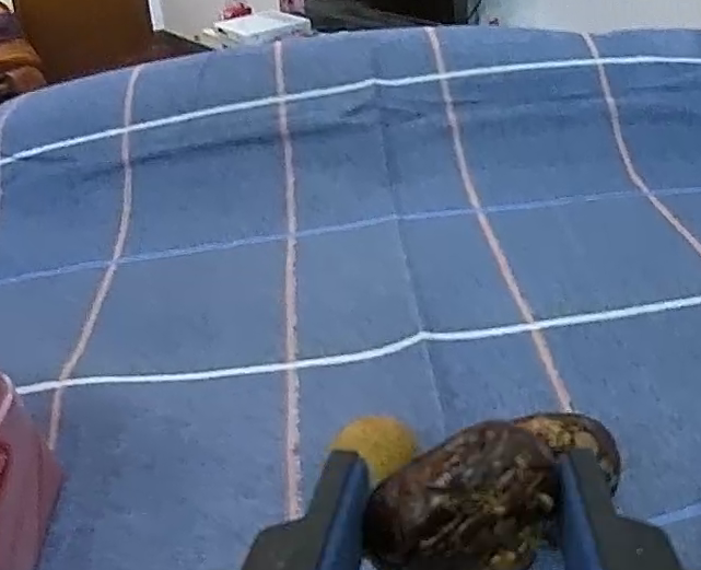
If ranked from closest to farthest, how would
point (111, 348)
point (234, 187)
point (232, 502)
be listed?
1. point (232, 502)
2. point (111, 348)
3. point (234, 187)

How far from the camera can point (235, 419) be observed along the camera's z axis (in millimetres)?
218

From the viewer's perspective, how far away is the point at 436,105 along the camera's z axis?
34.7cm

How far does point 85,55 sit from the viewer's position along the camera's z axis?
3.917 m

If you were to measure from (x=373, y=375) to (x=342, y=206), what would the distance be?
0.120 meters

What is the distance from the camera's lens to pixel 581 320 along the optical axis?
23.8 cm

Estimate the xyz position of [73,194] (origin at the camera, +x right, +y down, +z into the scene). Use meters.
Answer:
(-0.157, -0.051, 0.353)

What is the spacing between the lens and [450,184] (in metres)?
0.330

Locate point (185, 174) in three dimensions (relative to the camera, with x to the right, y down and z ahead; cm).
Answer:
(-8.9, -5.8, 34.8)

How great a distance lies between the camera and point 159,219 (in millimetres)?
335

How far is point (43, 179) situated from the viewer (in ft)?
1.169

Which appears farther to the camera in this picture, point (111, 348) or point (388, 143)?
point (388, 143)

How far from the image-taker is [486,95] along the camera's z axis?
13.61 inches

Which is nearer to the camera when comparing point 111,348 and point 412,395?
point 412,395

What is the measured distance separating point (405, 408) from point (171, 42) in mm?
4279

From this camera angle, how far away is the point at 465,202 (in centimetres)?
32.1

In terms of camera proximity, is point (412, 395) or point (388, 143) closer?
point (412, 395)

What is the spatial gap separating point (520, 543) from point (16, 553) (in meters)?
0.148

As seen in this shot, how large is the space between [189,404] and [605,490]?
16.2 cm

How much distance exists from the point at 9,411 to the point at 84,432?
43mm

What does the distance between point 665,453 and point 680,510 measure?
0.022 meters

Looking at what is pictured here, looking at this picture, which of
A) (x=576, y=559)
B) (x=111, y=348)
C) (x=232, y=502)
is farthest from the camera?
(x=111, y=348)

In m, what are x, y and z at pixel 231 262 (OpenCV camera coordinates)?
(-0.054, -0.010, 0.300)
